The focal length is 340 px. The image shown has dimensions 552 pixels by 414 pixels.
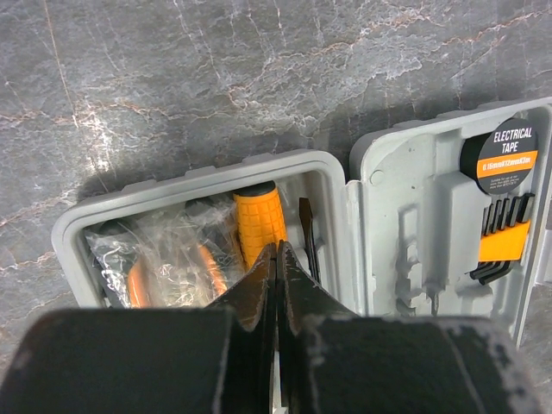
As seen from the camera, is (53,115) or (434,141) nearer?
(53,115)

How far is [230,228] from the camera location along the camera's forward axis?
5.72 inches

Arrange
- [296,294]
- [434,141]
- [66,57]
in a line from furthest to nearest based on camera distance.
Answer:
[434,141], [66,57], [296,294]

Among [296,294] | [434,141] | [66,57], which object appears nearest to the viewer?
[296,294]

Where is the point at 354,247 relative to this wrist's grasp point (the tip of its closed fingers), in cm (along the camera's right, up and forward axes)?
(4.2, -0.2, 3.6)

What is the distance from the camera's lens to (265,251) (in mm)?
134

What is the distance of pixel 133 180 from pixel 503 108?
0.587 feet

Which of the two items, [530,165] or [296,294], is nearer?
[296,294]

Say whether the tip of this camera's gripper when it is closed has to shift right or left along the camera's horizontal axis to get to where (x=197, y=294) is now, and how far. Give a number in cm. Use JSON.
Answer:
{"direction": "left", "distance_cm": 3.4}

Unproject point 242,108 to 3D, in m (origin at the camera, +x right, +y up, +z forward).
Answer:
(-0.017, 0.044, 0.151)

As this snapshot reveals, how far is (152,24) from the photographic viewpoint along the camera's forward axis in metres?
0.129

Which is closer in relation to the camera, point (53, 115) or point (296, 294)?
point (296, 294)

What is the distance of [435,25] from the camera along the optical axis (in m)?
0.162

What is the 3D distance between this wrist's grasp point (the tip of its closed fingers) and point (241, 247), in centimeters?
1.6

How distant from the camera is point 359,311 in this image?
7.67 inches

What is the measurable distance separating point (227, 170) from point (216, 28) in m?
0.058

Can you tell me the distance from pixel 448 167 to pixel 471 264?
0.064 metres

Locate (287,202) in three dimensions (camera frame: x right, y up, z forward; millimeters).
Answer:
(3, 3, 164)

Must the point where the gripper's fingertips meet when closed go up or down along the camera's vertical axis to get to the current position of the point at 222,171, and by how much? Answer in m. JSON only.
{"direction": "up", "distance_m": 0.035}

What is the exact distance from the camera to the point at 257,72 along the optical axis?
0.147m

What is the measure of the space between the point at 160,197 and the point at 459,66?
16.1 centimetres

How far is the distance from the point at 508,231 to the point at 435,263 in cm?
5.0

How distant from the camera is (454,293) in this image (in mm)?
214

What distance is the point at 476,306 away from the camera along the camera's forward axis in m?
0.219

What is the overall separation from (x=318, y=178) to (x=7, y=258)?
0.462 feet

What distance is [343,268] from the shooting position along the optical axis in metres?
0.175

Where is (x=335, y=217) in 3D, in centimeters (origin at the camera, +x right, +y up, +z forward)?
(2.6, -0.5, 16.1)
